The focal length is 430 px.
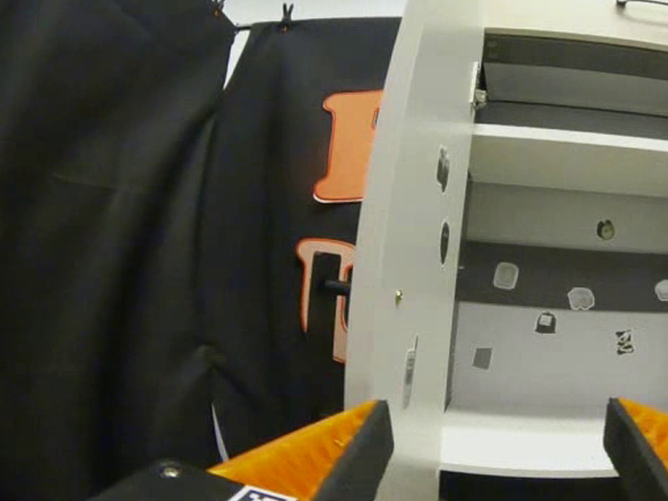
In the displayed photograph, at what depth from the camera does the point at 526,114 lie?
65.8cm

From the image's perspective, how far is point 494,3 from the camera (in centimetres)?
44.8

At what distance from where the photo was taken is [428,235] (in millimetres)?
299

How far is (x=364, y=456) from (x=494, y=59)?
59.0 centimetres

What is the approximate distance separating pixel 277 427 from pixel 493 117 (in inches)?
39.21

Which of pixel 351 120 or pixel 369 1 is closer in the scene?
pixel 351 120

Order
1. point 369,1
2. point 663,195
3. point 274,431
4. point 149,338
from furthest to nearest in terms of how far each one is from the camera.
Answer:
point 369,1
point 274,431
point 149,338
point 663,195

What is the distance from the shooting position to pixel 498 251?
2.283 ft

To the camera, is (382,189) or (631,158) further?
(631,158)

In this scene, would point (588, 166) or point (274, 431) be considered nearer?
point (588, 166)

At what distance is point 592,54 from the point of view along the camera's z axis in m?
0.427

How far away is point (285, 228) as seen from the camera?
3.300ft

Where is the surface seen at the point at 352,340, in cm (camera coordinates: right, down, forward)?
(0.7, 5.1, 20.9)

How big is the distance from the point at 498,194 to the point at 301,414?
792 millimetres

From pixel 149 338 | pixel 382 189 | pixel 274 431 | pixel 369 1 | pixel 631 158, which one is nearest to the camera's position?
pixel 382 189

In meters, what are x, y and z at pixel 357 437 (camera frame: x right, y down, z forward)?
(0.002, 0.070, 0.130)

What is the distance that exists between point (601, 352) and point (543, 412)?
0.163 meters

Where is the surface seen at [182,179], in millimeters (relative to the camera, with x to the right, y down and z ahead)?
(-364, -166, 933)

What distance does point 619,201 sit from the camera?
60.9 cm

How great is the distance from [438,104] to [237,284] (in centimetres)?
82.5

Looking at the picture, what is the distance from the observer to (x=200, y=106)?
952mm

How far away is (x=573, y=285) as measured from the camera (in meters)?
0.643

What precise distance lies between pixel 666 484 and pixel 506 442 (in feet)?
1.796
